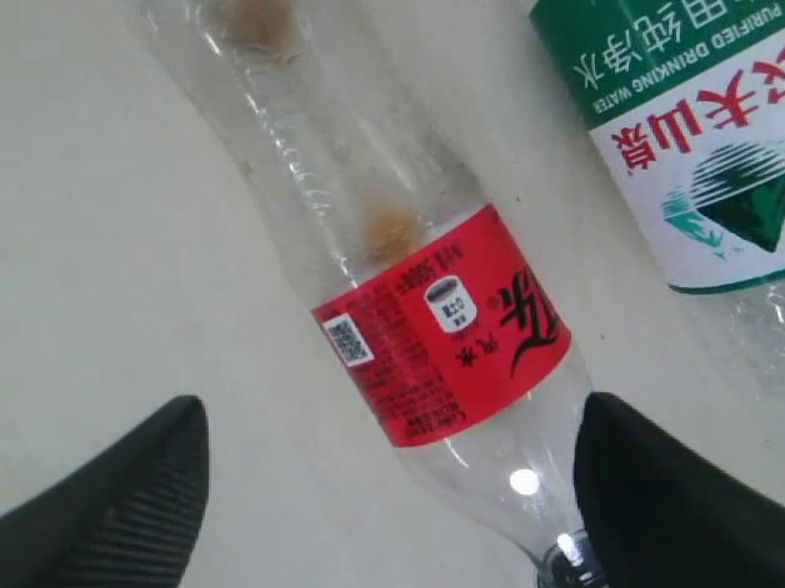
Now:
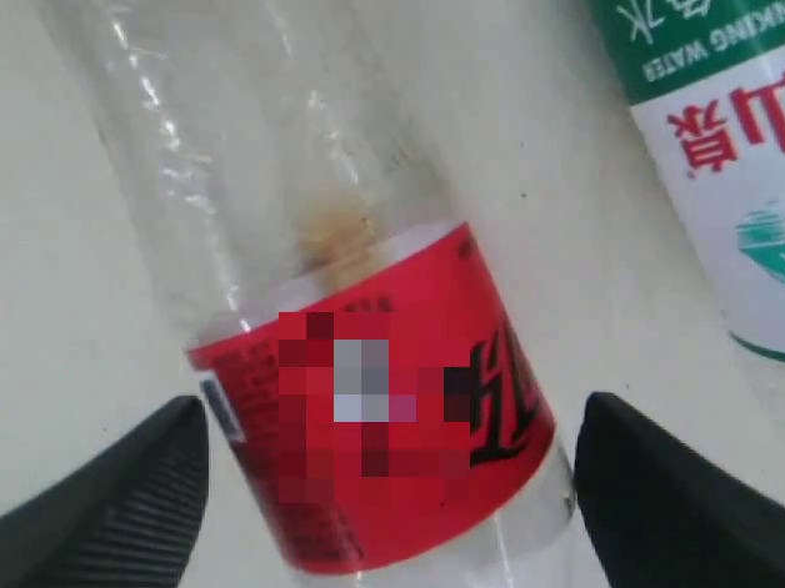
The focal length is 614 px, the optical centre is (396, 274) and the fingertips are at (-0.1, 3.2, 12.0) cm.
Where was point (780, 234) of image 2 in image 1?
[687, 205]
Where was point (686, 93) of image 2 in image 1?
[621, 119]
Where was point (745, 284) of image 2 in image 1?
[671, 243]
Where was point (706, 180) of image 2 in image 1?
[639, 175]
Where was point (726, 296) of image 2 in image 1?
[660, 254]
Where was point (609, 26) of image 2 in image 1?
[570, 79]
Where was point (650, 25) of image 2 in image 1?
[595, 78]
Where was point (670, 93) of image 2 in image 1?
[612, 120]
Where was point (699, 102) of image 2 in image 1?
[630, 125]
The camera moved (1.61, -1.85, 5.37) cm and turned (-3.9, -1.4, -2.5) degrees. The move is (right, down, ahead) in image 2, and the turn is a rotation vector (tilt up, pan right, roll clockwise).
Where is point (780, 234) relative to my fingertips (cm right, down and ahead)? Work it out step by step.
Match in image 1: (687, 205)
Lens distortion: small
With the camera's turn undone = (687, 205) rotated by (3.9, 1.4, 2.5) degrees = (712, 175)
Disparity in x = 712 - 780 = -68 px
Pixels from centre = 712 - 396 = 316 px
Depth = (focal length × move right - pixels from centre × move ahead) / disparity = (614 × 1.61 - 316 × 5.37) / (-68) = (988.54 - 1696.92) / (-68) = -708.38 / (-68) = 10.4 cm
Right of the camera = (x - centre x) × depth / focal length = (780 - 396) × 10.4 / 614 = 6.5 cm
Down from the camera = (y - centre y) × depth / focal length = (234 - 274) × 10.4 / 614 = -0.7 cm
Offset = (right, down, depth) - fingertips = (6.5, -0.7, 10.4) - (-0.1, 3.2, 12.0) = (6.6, -3.9, -1.6) cm
Would the fingertips close on that exact spot? no
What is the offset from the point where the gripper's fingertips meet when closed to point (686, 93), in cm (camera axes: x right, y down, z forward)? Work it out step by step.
Match in image 1: (621, 119)
Lens distortion: small
With the camera's turn undone = (621, 119) rotated by (3.9, 1.4, 2.5) degrees = (650, 83)
Disparity in x = 650 - 686 = -36 px
Pixels from centre = 650 - 396 = 254 px
Depth = (focal length × move right - pixels from centre × move ahead) / disparity = (614 × 1.61 - 254 × 5.37) / (-36) = (988.54 - 1363.98) / (-36) = -375.44 / (-36) = 10.4 cm
Right of the camera = (x - centre x) × depth / focal length = (686 - 396) × 10.4 / 614 = 4.9 cm
Down from the camera = (y - centre y) × depth / focal length = (93 - 274) × 10.4 / 614 = -3.1 cm
Offset = (right, down, depth) - fingertips = (4.9, -3.1, 10.4) - (-0.1, 3.2, 12.0) = (5.0, -6.3, -1.6) cm
Would the fingertips close on that exact spot? no
